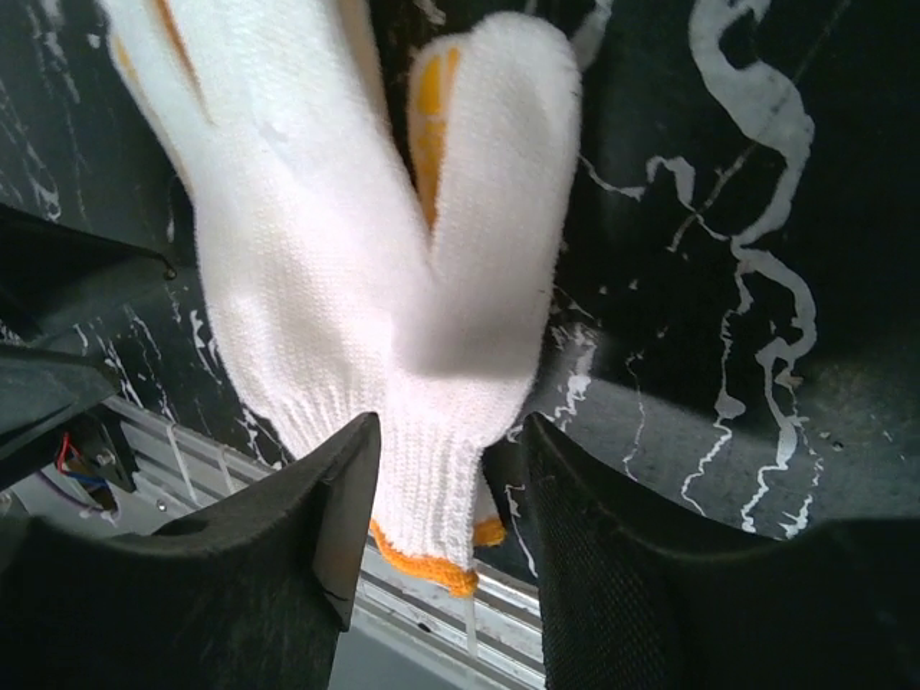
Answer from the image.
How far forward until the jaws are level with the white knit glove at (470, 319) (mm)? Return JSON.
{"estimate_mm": 24}
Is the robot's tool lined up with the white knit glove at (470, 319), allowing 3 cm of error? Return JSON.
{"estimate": true}
